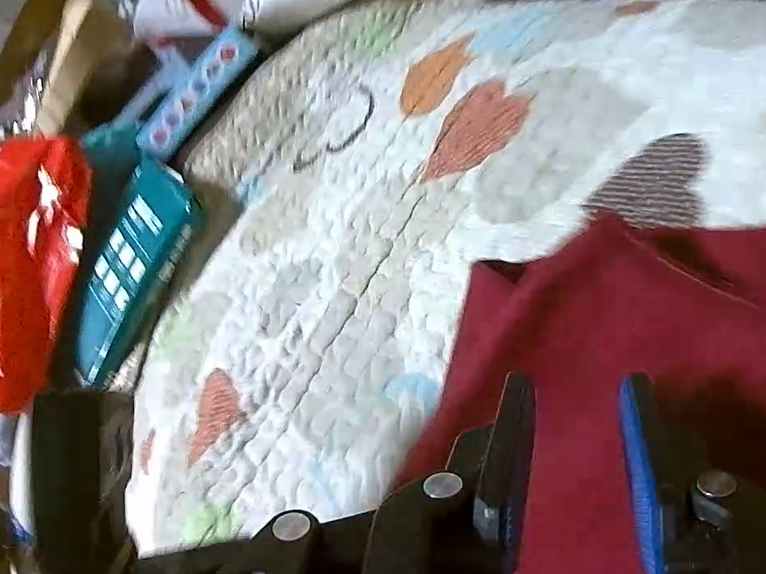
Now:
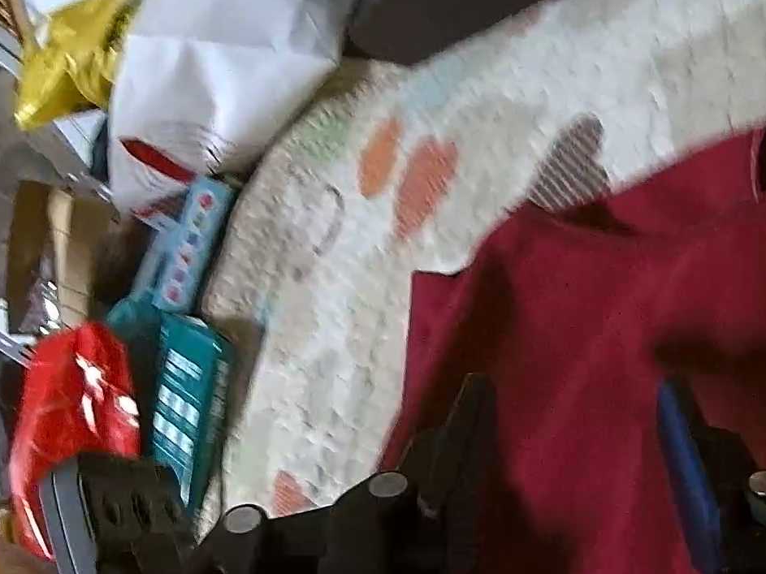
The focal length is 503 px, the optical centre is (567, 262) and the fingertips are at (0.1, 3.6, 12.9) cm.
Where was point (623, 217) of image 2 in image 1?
[715, 259]
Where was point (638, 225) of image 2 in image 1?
[737, 278]
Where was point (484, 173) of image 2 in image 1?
[555, 145]
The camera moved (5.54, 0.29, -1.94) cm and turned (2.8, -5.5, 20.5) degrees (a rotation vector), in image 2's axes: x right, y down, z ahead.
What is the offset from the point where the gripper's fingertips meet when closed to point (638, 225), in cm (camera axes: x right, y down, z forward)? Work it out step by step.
Match in image 1: (737, 278)
Lens distortion: small
Corrected for the turn = (737, 278) rotated by (-2.8, 5.5, -20.5) degrees = (791, 232)
Parallax in x = 791 - 638 = 153 px
Pixels from centre = 791 - 567 = 224 px
Depth = (focal length * move right - pixels from centre * move ahead) / parallax = (503 * 5.54 - 224 * (-1.94)) / 153 = (2786.62 - (-434.56)) / 153 = 3221.18 / 153 = 21.1 cm
Right of the camera = (x - centre x) * depth / focal length = (638 - 567) * 21.1 / 503 = 3.0 cm
Down from the camera = (y - centre y) * depth / focal length = (225 - 262) * 21.1 / 503 = -1.6 cm
Offset = (right, down, depth) - fingertips = (3.0, -1.6, 21.1) - (0.1, 3.6, 12.9) = (2.9, -5.2, 8.2) cm
Would closing now pinch that exact spot? no
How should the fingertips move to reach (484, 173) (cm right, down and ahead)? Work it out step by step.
Match in image 1: (555, 145)
Lens distortion: small
Corrected for the turn = (555, 145) rotated by (-2.8, 5.5, -20.5) degrees = (567, 173)
Parallax in x = 567 - 484 = 83 px
Pixels from centre = 567 - 567 = 0 px
Depth = (focal length * move right - pixels from centre * move ahead) / parallax = (503 * 5.54 - 0 * (-1.94)) / 83 = (2786.62 - 0) / 83 = 2786.62 / 83 = 33.6 cm
Right of the camera: about -5.6 cm
Down from the camera: about -6.1 cm
Offset = (right, down, depth) - fingertips = (-5.6, -6.1, 33.6) - (0.1, 3.6, 12.9) = (-5.7, -9.7, 20.7) cm
Would closing now pinch that exact spot? no
